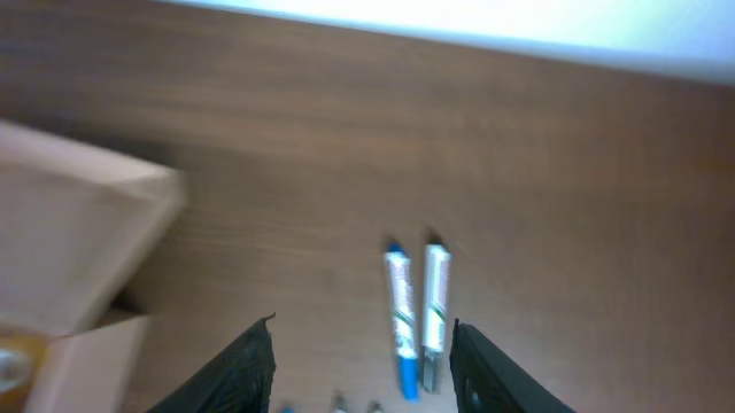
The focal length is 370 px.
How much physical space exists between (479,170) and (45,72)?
17.49 inches

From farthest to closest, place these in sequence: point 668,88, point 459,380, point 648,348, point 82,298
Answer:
point 668,88
point 648,348
point 82,298
point 459,380

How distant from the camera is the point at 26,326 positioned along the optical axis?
33.2cm

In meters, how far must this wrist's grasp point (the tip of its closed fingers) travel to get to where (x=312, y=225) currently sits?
0.27

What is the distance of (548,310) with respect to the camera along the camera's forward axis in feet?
1.20

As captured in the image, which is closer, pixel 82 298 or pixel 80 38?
pixel 82 298

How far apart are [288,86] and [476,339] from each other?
1.146 ft

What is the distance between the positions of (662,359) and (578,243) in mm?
138

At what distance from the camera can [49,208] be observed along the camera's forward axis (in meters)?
0.35

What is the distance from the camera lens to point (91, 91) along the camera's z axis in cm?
36.6

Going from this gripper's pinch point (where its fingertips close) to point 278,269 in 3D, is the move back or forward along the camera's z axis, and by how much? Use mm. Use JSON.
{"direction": "forward", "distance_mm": 259}

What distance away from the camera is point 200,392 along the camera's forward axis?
0.06 metres

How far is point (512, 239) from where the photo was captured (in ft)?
1.22

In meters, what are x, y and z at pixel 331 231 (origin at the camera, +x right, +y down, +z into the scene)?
(-0.032, 0.025, 0.362)

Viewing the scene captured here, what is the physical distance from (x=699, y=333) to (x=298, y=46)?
50.1 centimetres

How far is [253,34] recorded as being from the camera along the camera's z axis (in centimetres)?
38.5

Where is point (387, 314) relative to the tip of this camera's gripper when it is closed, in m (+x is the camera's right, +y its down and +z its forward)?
(0.023, 0.069, 0.259)

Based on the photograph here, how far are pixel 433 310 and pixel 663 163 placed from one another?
296 millimetres

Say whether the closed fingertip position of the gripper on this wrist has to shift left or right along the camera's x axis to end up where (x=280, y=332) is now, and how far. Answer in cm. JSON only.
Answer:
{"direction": "left", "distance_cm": 7.7}

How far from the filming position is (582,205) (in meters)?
0.38

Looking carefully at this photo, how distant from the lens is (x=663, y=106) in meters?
0.40

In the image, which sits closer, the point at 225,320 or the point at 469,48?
the point at 225,320

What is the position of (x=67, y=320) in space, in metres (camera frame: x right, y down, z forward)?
(-0.270, 0.105, 0.335)

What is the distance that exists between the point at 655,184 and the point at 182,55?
0.51m

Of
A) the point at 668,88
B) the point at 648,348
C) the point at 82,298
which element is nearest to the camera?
the point at 82,298

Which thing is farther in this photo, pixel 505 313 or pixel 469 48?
pixel 469 48

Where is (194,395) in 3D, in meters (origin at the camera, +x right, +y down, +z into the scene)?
(-0.027, 0.031, 0.060)
